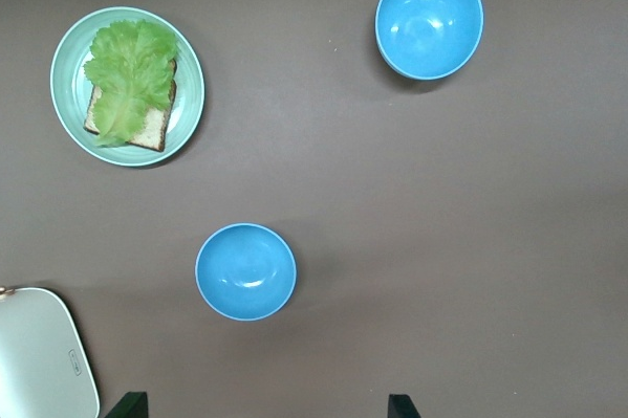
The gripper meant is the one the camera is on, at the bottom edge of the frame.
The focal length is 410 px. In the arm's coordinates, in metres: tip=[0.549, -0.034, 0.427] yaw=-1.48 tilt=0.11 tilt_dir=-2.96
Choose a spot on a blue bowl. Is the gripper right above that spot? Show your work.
Blue bowl: at (244, 268)
Spot straight below the gripper: (285, 233)
Gap right in the picture ≈ -0.061 m
Gap up in the picture ≈ -0.048 m
Picture right, in the arm's axes = (cos(yaw), sin(yaw)) = (cos(-1.48), sin(-1.48)) = (0.091, -0.996)
Picture up, in the arm's axes = (-sin(yaw), cos(yaw)) = (0.996, 0.091)
Move = gap right · picture right + gap up · picture up = -0.061 · (0.091, -0.996) + (-0.048) · (0.996, 0.091) = (-0.053, 0.056) m
Goal = tip + move = (0.549, -0.034) + (-0.053, 0.056) = (0.496, 0.022) m
Length of the move = √((-0.053)² + 0.056²) = 0.077 m
Lined up (within 0.02 m)? 0.077 ≥ 0.02, so no
